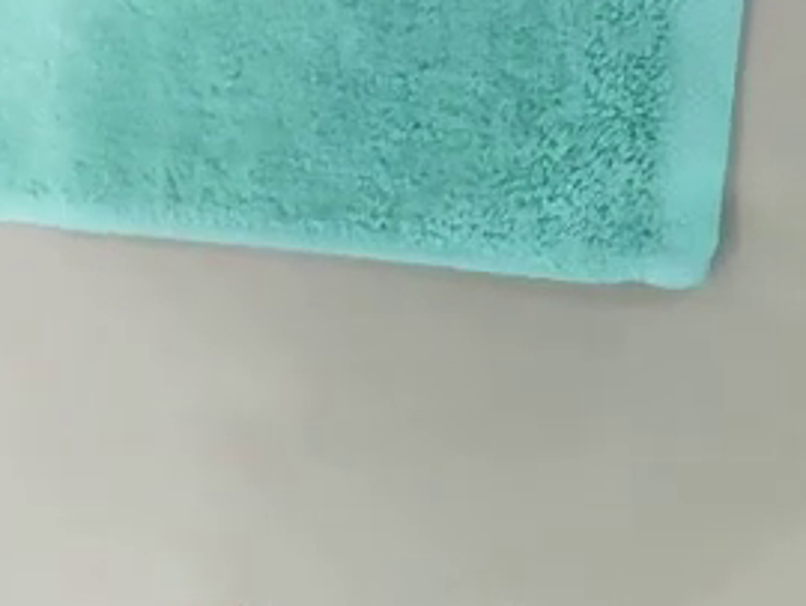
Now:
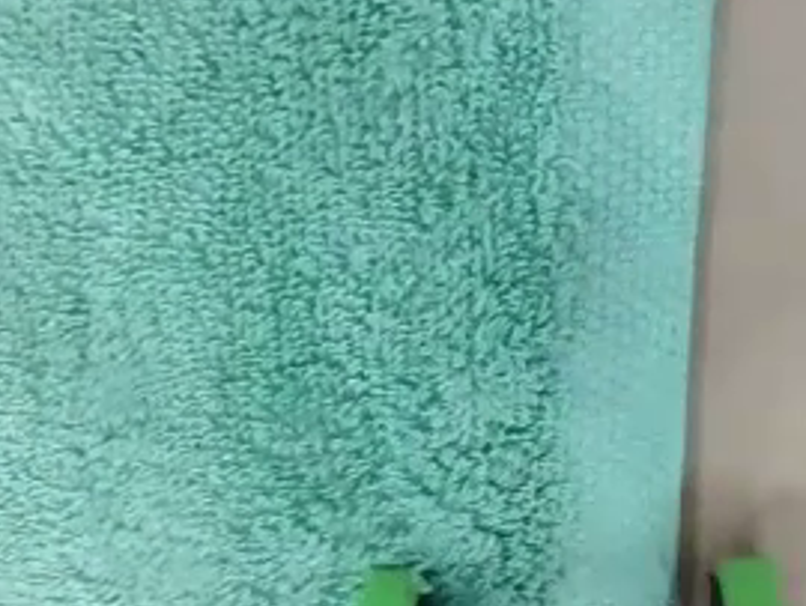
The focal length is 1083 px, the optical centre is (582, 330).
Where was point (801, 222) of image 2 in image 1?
out of view
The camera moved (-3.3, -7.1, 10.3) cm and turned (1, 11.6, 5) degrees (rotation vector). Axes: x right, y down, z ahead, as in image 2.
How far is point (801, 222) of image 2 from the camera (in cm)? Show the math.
Same point in image 1: out of view, so can't triangulate
Depth by eye ≈ 13.5 cm
